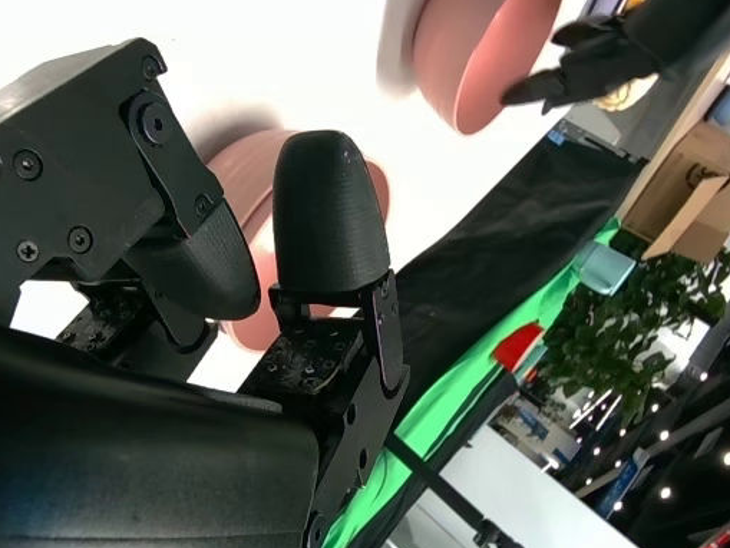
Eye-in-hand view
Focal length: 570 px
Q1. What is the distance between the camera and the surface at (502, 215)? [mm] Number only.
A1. 893

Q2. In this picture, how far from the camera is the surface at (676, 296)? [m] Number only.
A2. 2.97

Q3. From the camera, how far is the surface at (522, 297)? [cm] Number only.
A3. 86

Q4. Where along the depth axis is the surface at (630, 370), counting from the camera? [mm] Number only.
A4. 2948

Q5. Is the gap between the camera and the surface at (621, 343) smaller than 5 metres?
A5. yes

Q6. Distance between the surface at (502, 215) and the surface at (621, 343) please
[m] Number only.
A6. 2.41

